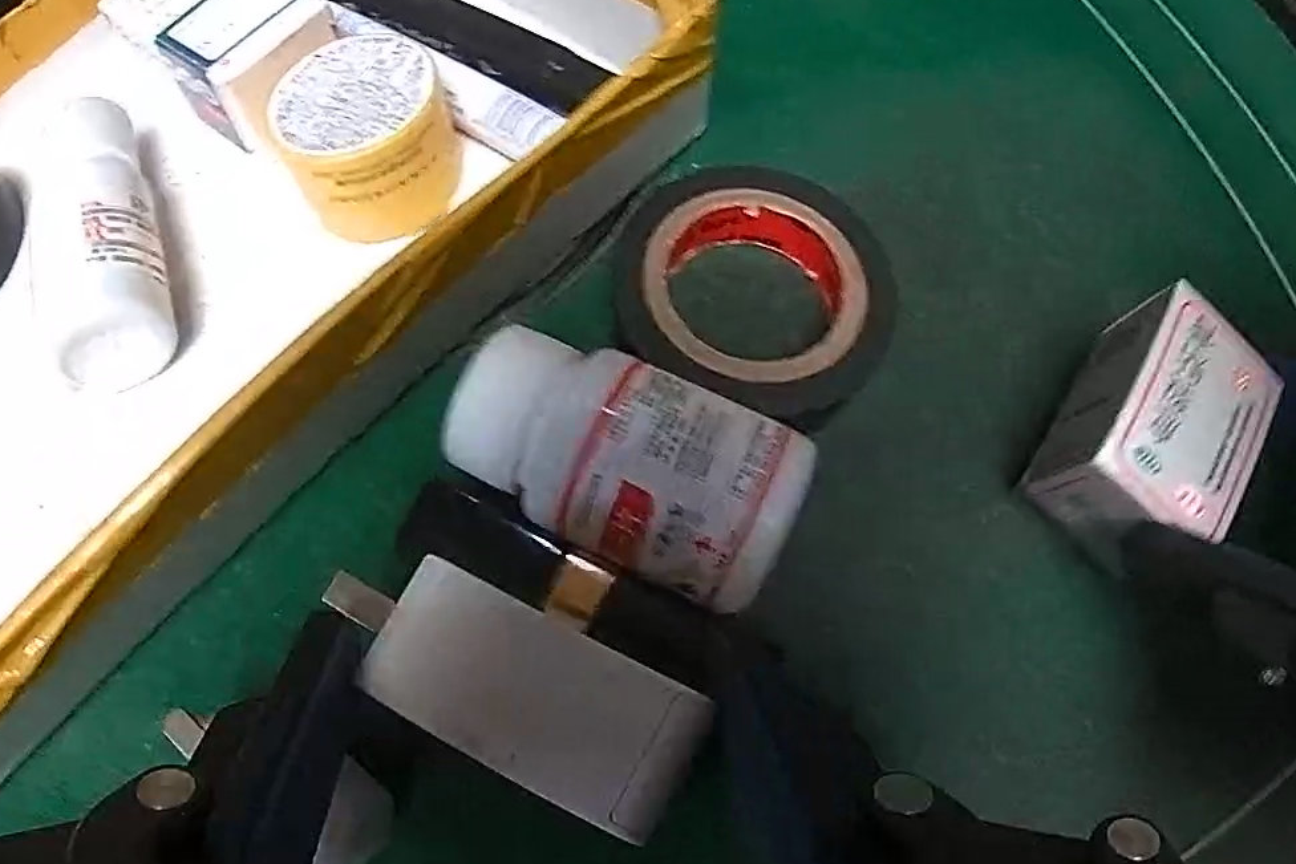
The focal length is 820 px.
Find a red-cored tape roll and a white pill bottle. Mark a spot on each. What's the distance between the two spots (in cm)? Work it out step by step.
Red-cored tape roll: at (782, 213), depth ≈ 17.2 cm
White pill bottle: at (635, 465), depth ≈ 13.1 cm
Difference across the image ≈ 6.6 cm
Depth difference = 17.2 - 13.1 = 4.1 cm
Distance = √(difference across the image² + depth difference²) = √(6.6² + 4.1²) = 7.8 cm
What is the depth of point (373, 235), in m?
0.19
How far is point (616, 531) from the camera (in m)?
0.14
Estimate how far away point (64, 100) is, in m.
0.22
